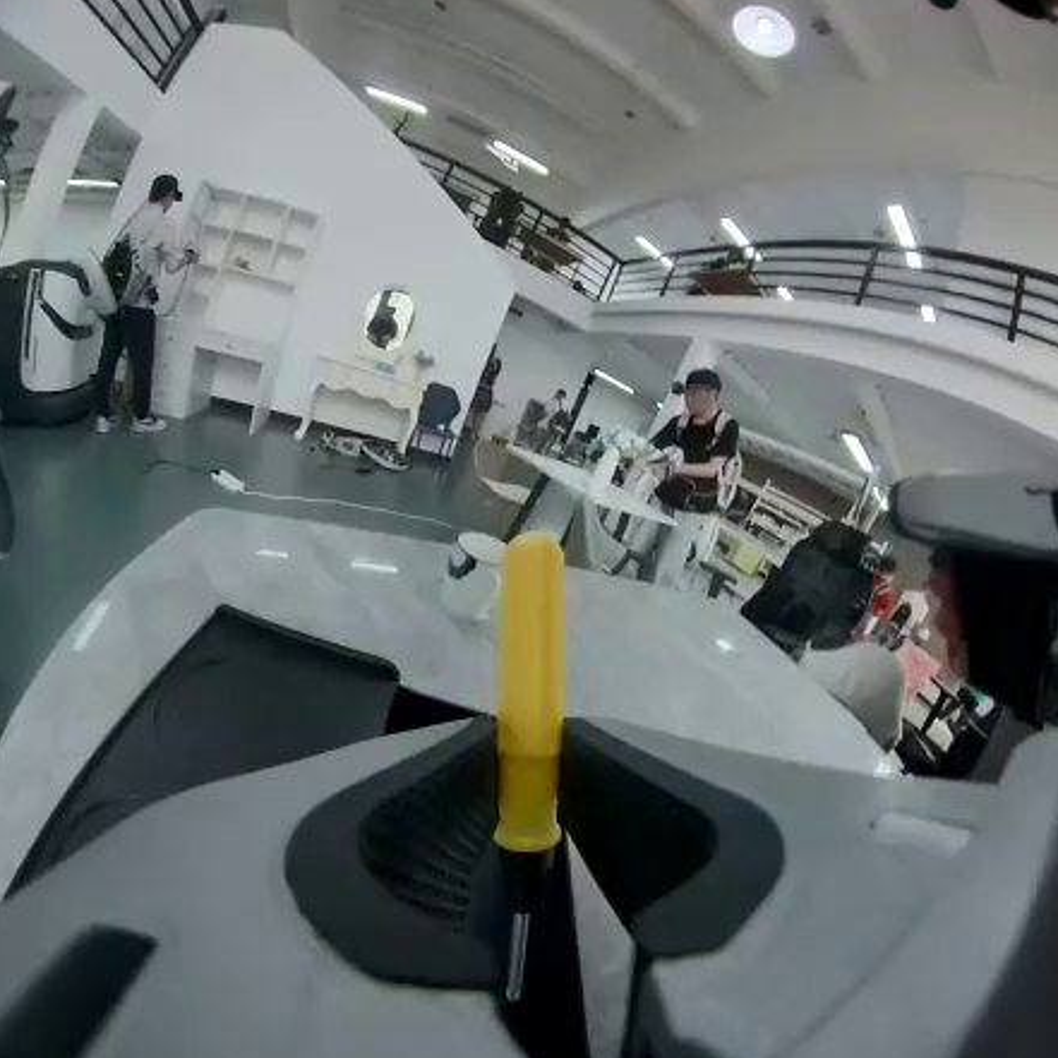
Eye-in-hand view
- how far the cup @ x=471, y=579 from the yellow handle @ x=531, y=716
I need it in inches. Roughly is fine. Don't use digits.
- Twelve inches
